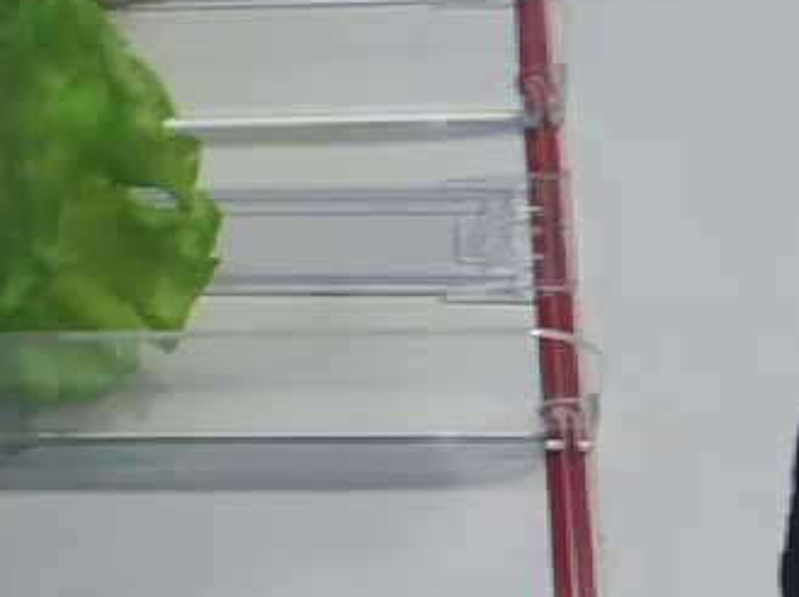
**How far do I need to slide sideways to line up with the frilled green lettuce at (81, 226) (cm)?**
Just about 7.0 cm left.

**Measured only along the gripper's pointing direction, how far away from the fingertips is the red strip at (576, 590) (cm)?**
Around 13.0 cm forward.

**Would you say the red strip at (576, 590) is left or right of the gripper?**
That's right.

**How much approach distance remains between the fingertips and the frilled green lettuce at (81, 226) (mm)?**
Roughly 167 mm.

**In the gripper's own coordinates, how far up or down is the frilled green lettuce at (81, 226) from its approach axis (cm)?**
Shift 3.2 cm down.

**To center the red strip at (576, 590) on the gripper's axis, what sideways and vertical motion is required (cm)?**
Move 4.8 cm right and 11.0 cm down.

